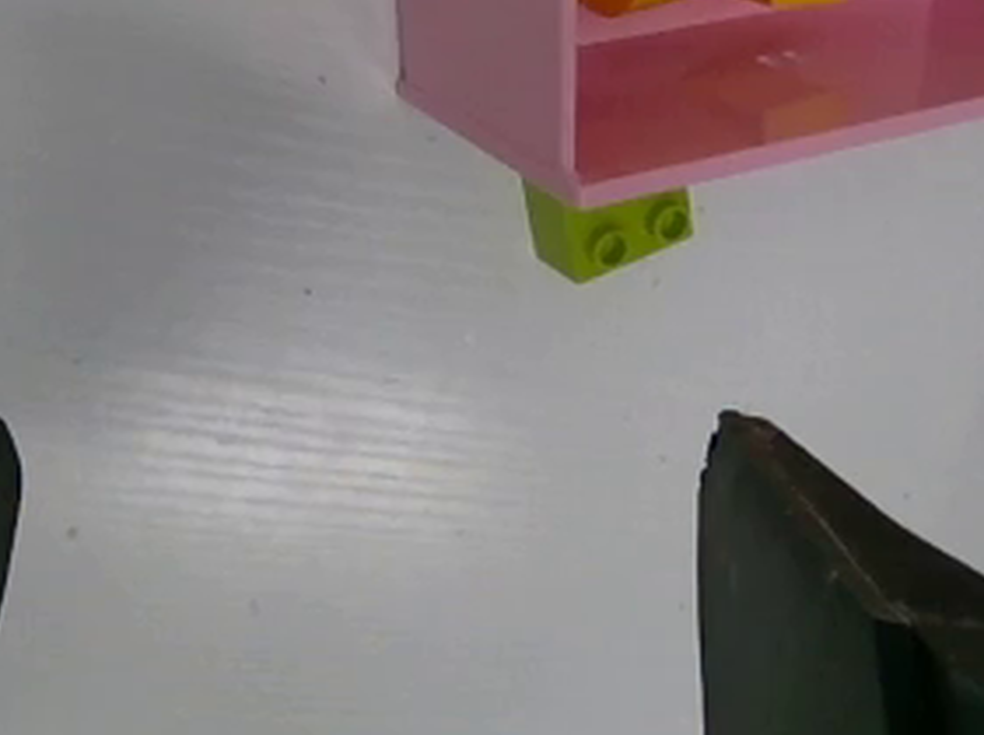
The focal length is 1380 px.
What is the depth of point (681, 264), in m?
0.341
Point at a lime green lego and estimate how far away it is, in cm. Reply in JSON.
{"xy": [579, 239], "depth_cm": 30.3}
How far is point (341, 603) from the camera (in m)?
0.338
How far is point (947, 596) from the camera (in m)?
0.093
